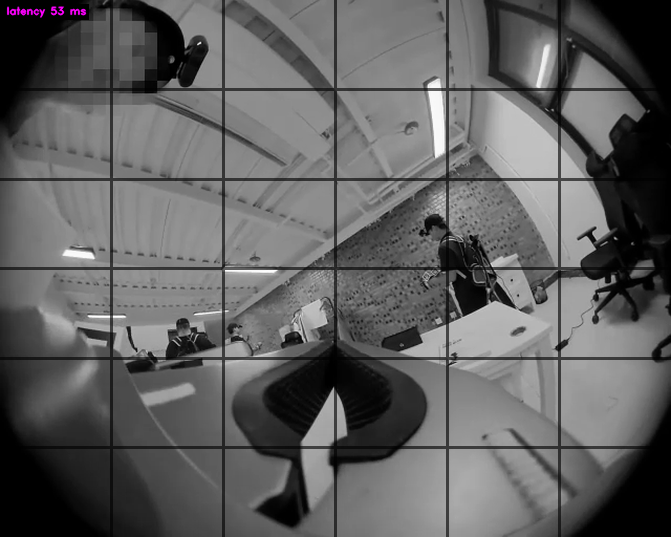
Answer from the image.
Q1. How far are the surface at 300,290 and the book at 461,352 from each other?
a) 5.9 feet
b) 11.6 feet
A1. b)

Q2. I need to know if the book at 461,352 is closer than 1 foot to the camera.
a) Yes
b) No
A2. b)

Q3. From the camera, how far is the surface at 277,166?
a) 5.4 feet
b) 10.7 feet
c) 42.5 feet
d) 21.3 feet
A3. a)

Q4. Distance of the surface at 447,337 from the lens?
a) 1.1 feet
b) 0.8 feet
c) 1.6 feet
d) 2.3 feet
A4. d)

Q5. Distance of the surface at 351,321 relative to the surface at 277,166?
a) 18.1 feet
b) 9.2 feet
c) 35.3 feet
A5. b)

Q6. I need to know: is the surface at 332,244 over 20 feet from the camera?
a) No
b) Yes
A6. a)

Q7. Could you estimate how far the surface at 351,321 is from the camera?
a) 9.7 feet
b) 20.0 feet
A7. a)

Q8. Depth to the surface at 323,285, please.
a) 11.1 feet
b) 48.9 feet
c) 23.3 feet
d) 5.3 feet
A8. a)

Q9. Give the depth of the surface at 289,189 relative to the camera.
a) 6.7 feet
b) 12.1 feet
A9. a)

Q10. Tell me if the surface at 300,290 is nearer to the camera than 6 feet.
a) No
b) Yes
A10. a)

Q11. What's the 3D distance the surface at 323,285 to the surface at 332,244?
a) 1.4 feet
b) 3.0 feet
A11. b)

